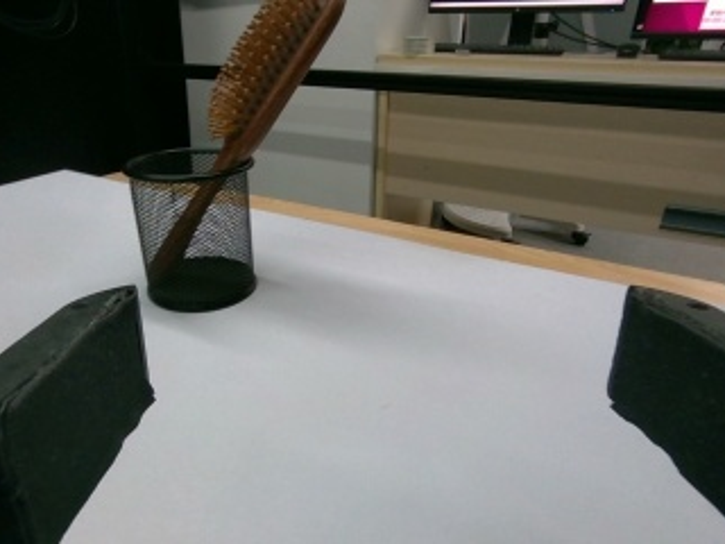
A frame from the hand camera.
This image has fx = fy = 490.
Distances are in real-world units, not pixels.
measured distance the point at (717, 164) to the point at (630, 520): 128.6 cm
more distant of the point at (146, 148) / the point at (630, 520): The point at (146, 148)
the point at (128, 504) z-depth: 19.8 cm
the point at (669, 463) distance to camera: 23.3 cm
